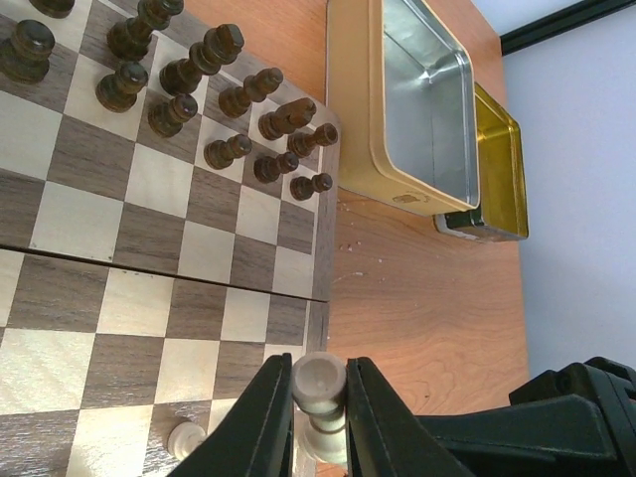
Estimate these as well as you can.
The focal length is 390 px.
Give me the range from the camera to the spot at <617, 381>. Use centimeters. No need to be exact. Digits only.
14

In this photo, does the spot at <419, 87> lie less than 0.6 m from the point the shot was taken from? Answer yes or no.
Yes

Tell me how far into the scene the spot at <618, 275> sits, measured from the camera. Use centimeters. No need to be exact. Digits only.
62

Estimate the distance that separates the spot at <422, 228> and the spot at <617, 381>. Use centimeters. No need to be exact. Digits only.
30

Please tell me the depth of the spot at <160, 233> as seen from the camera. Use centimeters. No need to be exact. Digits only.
19

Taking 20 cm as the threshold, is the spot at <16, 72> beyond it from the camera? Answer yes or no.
No

